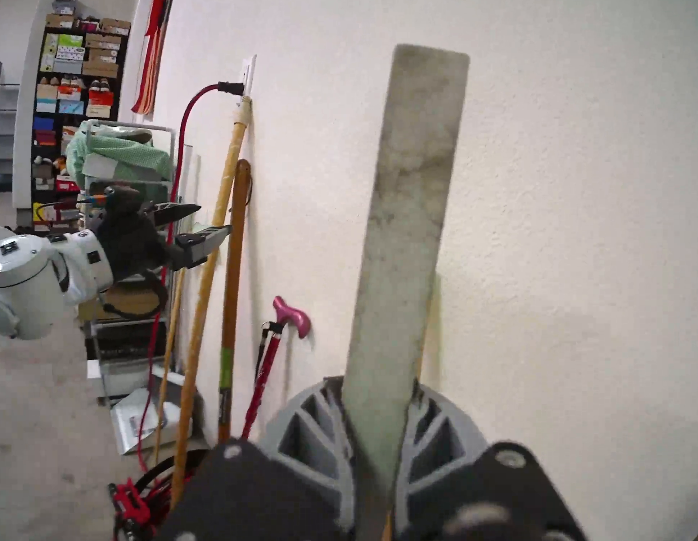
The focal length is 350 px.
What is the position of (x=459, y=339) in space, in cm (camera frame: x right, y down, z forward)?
(12.7, 7.8, 39.3)

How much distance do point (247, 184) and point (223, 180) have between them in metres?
0.05

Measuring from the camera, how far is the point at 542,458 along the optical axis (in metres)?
0.32

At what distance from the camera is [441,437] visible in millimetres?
87

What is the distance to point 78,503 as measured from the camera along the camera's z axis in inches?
35.13

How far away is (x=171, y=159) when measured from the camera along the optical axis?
3.866 ft

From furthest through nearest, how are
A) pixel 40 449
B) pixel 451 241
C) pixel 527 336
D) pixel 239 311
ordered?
pixel 40 449, pixel 239 311, pixel 451 241, pixel 527 336

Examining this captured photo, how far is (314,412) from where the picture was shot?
0.332 feet

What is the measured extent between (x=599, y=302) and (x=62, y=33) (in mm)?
3801

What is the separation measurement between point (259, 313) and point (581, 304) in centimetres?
64.9

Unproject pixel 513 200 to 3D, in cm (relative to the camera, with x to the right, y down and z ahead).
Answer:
(16.4, -7.2, 33.9)

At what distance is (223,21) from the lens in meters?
0.92

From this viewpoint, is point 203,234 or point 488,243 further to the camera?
point 203,234

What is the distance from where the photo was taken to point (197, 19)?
3.645 feet

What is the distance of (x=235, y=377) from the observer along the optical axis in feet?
3.03

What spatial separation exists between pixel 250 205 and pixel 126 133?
2.365 ft

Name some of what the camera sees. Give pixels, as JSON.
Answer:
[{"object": "slat", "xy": [412, 212]}]

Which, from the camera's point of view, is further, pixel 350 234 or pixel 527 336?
pixel 350 234
